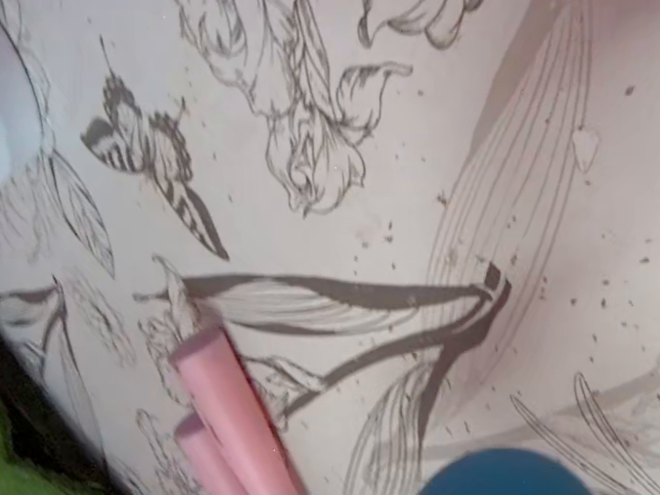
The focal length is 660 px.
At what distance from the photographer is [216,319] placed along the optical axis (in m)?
0.341

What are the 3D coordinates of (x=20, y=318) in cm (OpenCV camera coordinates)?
(-21.1, 4.5, 55.6)

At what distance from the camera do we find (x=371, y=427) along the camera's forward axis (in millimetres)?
285

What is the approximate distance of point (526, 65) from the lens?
154 mm

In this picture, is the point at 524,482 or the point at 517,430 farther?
the point at 517,430

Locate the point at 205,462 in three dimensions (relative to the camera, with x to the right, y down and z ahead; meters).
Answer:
(-0.056, 0.100, 0.369)

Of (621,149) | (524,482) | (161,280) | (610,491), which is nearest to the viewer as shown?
(524,482)

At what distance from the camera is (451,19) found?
0.165 m

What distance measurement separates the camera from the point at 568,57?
145mm

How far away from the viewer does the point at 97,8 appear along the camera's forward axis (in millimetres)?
284

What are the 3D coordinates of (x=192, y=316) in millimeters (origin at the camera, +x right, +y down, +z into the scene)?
(-62, 31, 358)

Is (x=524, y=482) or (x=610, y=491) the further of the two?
(x=610, y=491)

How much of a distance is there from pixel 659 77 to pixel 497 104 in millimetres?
45

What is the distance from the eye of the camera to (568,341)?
0.184 meters

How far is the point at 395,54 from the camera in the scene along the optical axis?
0.184m

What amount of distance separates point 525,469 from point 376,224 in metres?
0.154

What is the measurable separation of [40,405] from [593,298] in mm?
536

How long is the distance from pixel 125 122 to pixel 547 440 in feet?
0.698

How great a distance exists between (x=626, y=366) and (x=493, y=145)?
0.226 feet

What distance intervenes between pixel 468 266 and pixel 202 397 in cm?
17.1

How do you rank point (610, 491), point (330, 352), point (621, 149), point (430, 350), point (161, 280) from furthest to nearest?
point (161, 280)
point (330, 352)
point (430, 350)
point (610, 491)
point (621, 149)

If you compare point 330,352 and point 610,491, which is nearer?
point 610,491

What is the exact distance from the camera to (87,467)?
61.8 cm
